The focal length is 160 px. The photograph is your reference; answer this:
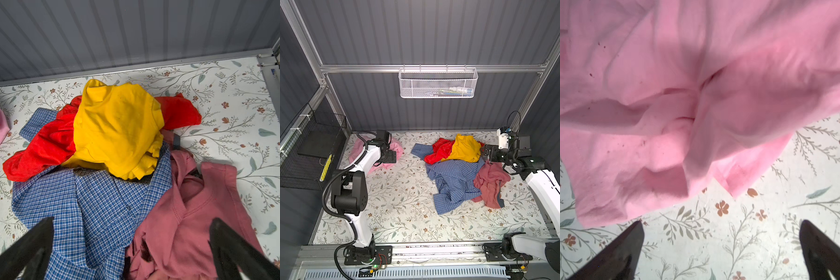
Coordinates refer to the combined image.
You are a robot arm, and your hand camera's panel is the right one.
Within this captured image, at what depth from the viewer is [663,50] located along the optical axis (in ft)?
0.470

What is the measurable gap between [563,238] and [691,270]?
0.588ft

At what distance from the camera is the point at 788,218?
16.6 centimetres

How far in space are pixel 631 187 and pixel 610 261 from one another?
122 millimetres

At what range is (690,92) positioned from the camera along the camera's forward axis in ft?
0.547

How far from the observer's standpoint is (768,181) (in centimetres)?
17.0

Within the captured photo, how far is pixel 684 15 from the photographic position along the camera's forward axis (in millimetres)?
122

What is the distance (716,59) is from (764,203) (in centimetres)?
15.0

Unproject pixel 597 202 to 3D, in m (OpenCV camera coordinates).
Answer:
(-0.121, 0.070, 0.205)

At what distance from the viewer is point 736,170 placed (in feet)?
0.552

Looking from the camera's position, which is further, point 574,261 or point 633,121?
point 574,261

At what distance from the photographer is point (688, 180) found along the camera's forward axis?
0.144 meters

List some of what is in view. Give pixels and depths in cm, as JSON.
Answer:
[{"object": "cloth", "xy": [690, 97], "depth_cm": 16.6}, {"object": "table", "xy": [836, 170], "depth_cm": 15.2}]

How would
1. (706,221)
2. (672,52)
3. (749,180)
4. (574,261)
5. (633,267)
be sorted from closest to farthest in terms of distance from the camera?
(633,267) → (672,52) → (749,180) → (706,221) → (574,261)

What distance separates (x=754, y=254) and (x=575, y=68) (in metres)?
0.303

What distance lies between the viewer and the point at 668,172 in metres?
0.179

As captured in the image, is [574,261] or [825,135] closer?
[825,135]

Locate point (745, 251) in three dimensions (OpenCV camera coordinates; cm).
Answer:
(5.4, 12.3, 17.9)
